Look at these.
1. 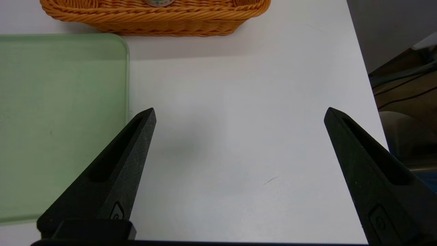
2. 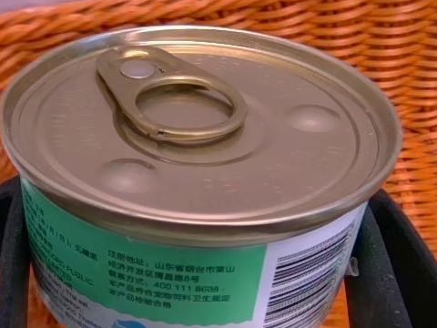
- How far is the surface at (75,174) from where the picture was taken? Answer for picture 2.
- 9.1 centimetres
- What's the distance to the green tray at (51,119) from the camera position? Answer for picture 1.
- 31.5 centimetres
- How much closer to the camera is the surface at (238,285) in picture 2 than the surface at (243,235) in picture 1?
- 20.5 centimetres
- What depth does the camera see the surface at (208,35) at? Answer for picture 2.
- 13.2 centimetres
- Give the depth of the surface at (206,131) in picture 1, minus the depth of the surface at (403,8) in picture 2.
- 7.1 centimetres
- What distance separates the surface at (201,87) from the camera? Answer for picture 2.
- 11.3 centimetres
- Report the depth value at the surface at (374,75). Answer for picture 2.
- 28.5 centimetres
